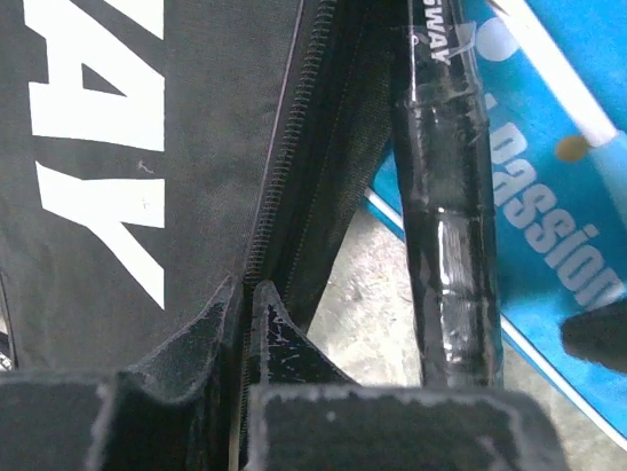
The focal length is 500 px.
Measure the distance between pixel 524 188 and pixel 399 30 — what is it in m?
0.065

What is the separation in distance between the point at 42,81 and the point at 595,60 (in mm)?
180

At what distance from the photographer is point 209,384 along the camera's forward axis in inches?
2.83

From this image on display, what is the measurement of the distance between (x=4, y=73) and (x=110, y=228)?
0.233 ft

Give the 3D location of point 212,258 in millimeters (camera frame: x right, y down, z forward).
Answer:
(-36, 8, 173)

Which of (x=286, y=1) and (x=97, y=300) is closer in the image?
(x=286, y=1)

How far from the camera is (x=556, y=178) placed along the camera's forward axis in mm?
154

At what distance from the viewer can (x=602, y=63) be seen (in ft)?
0.454

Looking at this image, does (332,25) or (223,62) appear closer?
(332,25)

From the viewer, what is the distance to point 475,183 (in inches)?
5.15

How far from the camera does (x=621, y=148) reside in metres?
0.134

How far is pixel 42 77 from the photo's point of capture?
17.4 cm

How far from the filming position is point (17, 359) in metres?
0.223

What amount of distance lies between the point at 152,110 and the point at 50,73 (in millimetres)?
45

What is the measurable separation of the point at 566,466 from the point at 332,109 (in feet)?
0.382

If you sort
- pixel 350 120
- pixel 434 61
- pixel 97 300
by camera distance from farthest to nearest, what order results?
pixel 97 300
pixel 350 120
pixel 434 61

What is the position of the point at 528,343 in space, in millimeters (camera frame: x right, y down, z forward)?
(71, 36, 171)

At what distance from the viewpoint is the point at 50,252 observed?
0.653 feet

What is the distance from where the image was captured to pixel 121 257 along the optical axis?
0.189m

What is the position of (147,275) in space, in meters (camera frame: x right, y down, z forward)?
(-0.065, 0.016, 0.187)

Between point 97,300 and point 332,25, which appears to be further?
point 97,300

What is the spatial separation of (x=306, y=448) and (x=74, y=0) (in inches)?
6.97

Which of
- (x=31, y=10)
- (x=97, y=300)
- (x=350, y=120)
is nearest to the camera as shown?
(x=350, y=120)
